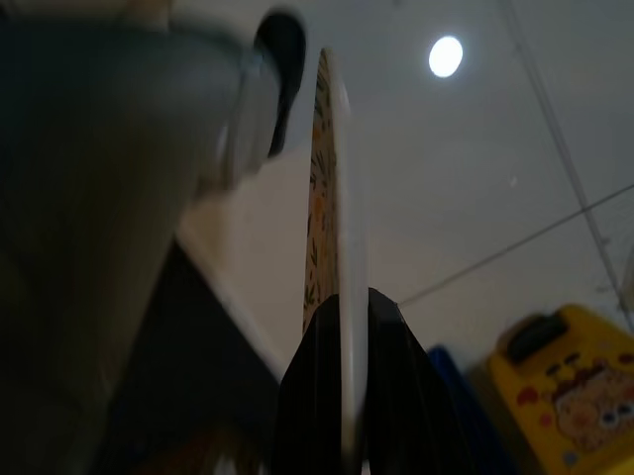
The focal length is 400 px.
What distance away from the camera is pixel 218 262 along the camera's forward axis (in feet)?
2.125

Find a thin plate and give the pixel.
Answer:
(333, 177)

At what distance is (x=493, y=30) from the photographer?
56.8 centimetres

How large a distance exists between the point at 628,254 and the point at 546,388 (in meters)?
0.274

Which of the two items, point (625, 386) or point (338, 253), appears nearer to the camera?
point (338, 253)

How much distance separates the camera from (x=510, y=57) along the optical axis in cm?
57.9

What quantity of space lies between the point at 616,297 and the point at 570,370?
0.634ft

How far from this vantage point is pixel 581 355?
22.60 inches

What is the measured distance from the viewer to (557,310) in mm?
667

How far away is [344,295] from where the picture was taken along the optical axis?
3.12 inches

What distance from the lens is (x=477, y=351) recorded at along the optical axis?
0.678m

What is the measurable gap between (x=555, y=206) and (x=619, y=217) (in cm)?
10.9

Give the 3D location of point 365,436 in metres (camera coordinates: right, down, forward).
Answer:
(0.009, 0.037, 0.072)

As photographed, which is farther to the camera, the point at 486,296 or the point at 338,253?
the point at 486,296

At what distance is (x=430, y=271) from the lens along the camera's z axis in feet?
2.144

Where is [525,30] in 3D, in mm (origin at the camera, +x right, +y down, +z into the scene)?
(299, -288, 571)

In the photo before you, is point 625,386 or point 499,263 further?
point 499,263

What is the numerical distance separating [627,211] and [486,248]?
23.1cm
